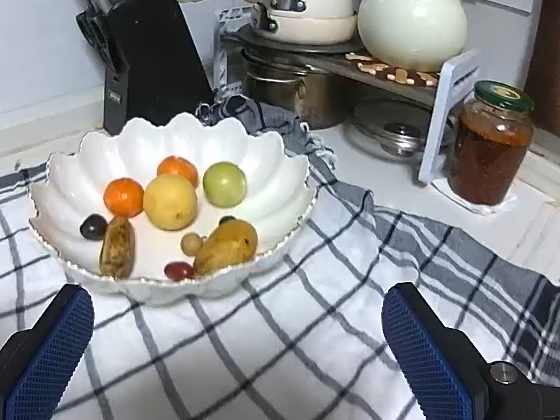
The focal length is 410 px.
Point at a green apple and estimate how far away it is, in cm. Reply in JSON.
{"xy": [225, 183], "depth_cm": 43.3}
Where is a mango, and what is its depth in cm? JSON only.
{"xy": [227, 247], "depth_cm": 34.0}
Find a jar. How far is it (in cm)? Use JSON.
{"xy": [489, 142], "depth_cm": 42.4}
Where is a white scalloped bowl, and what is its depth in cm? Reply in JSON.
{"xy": [270, 153], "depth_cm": 47.1}
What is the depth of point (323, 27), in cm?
57.1
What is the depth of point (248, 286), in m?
0.366
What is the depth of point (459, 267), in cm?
37.6
